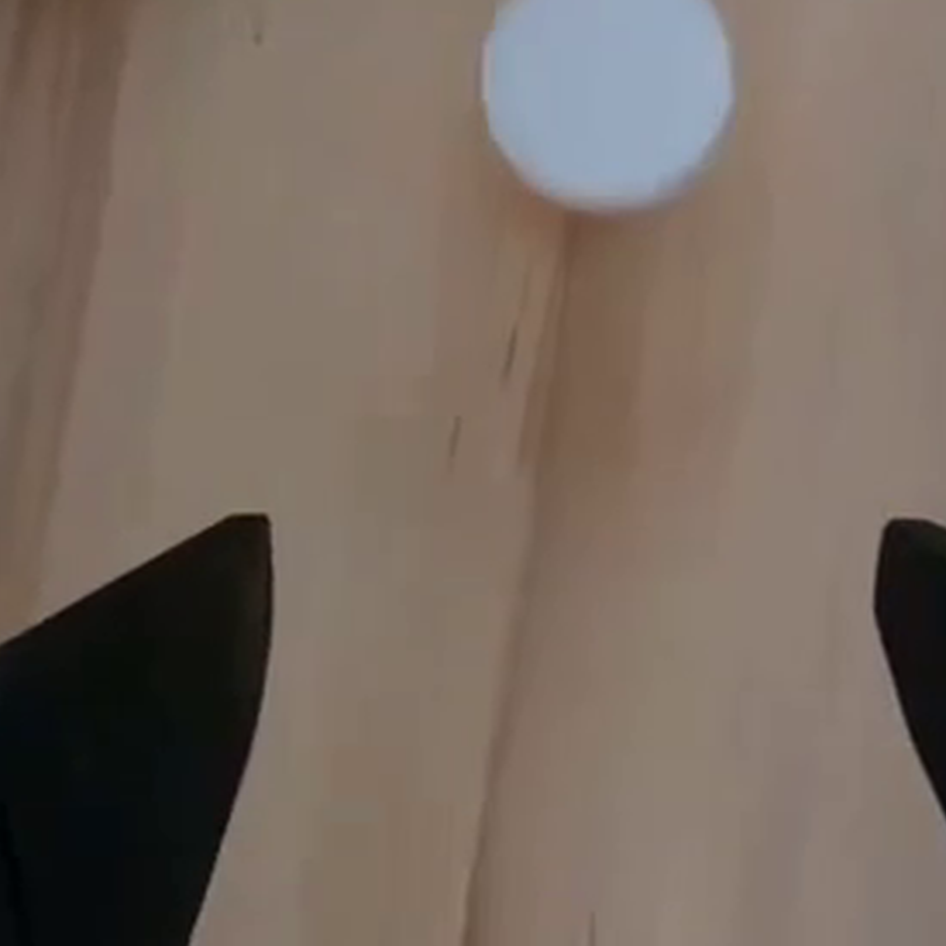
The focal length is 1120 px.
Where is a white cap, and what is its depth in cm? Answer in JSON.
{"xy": [607, 53], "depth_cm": 19.5}
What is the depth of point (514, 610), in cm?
26.6
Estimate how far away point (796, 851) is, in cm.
26.9
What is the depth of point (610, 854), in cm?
26.9
